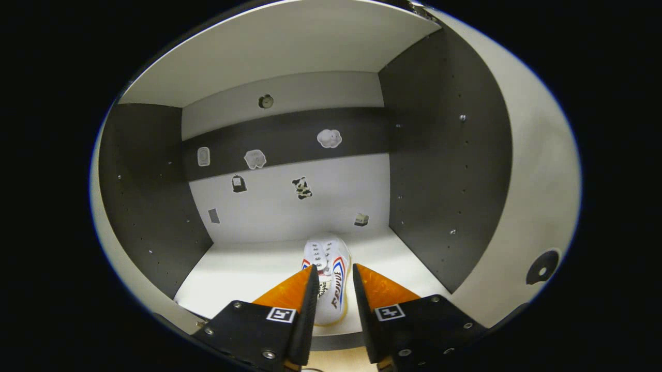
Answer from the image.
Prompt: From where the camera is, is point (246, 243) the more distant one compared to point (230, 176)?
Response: yep

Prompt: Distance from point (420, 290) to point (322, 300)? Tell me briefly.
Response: distance from point (322, 300) to point (420, 290) is roughly 0.163 m

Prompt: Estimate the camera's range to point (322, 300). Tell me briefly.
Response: The depth of point (322, 300) is 0.157 m.

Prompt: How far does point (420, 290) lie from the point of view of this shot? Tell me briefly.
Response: The camera is separated from point (420, 290) by 0.193 m.

